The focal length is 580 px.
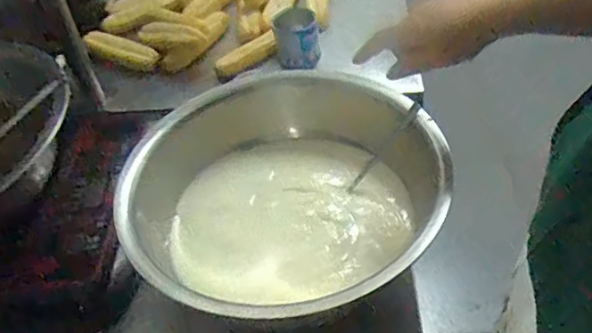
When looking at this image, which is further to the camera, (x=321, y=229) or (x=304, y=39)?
(x=304, y=39)

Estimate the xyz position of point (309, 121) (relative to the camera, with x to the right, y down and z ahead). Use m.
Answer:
(0.016, -0.052, 0.667)

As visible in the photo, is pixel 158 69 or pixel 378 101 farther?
pixel 158 69

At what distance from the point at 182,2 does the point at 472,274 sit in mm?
653

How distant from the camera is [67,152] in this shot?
23.79 inches

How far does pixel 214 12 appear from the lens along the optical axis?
94.2 centimetres

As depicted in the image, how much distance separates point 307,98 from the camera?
657 mm

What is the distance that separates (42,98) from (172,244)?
20.0 centimetres

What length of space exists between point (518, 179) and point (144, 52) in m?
0.567

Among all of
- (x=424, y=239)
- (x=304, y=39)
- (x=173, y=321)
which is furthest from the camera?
(x=304, y=39)

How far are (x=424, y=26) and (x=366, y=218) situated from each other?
0.206 meters

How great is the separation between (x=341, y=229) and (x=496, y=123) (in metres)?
0.214

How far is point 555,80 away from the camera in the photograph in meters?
0.628

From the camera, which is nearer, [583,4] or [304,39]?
[583,4]

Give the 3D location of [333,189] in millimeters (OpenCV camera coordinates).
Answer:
(42, 25, 635)

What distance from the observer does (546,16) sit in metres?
0.508

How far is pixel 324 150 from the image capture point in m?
0.674

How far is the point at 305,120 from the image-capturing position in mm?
665

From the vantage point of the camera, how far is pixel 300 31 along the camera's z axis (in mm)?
840

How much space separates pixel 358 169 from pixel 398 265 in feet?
0.628

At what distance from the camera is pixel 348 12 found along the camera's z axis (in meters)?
1.035

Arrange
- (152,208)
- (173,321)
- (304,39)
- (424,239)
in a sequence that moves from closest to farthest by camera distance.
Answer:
(424,239) → (173,321) → (152,208) → (304,39)

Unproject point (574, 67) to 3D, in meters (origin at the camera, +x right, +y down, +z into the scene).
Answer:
(0.307, -0.110, 0.621)
